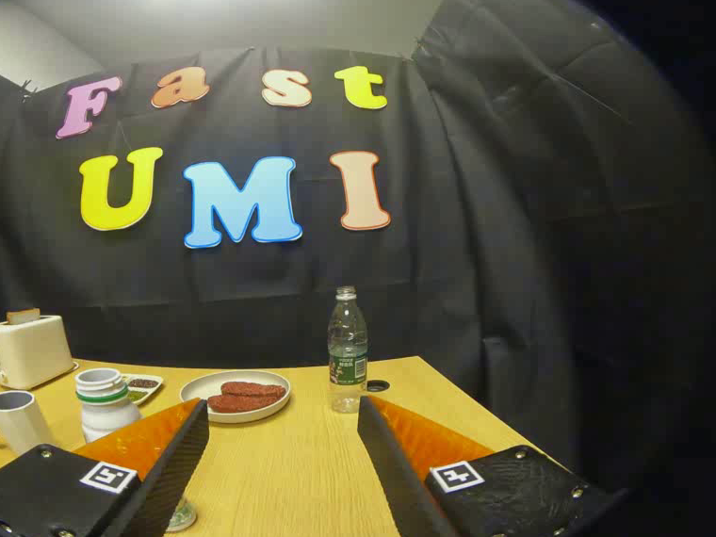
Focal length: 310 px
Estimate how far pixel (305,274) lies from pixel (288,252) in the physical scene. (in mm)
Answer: 87
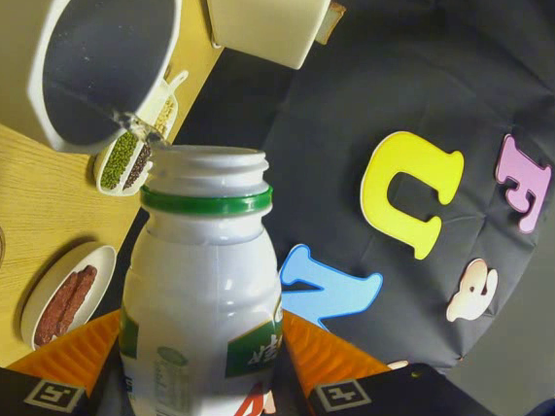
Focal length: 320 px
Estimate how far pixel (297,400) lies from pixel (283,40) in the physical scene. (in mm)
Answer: 478
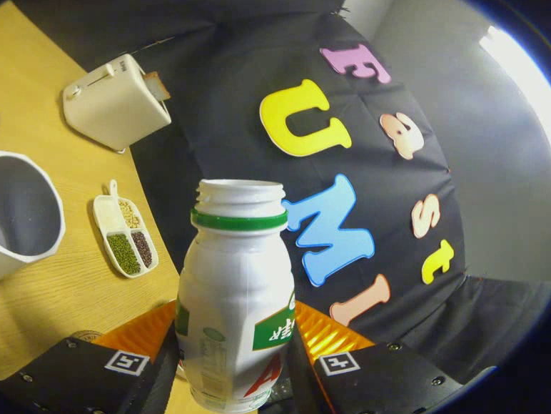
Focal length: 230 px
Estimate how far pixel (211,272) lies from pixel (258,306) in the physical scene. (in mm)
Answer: 24
